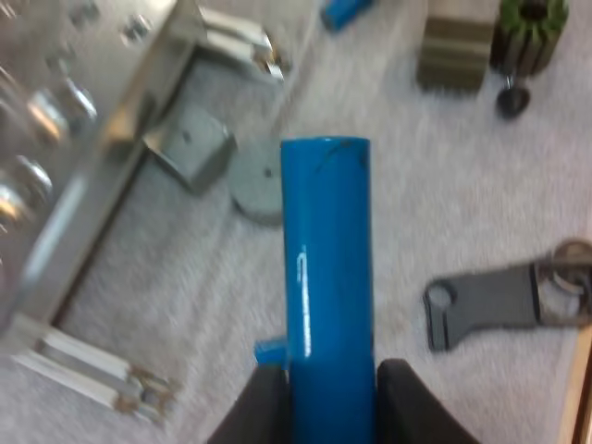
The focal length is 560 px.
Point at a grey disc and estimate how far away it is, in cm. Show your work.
Pixel: (255, 166)
Edges: (254, 142), (256, 221)
Size in the image = sqrt((256 - 254)^2 + (221 - 142)^2) = 79 px
Actual size: about 4.8 cm
Distance from the camera = focal length * actual size / size in the image = 560 * 4.8 / 79 = 34.0 cm
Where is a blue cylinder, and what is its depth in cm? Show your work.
Pixel: (326, 170)
Edges: (287, 291), (372, 290)
Size in the image = sqrt((372 - 287)^2 + (291 - 290)^2) = 85 px
Actual size: about 1.5 cm
Distance from the camera = focal length * actual size / size in the image = 560 * 1.5 / 85 = 9.9 cm
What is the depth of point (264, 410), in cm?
7.8
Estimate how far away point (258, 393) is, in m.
0.084
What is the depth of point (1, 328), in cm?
29.5
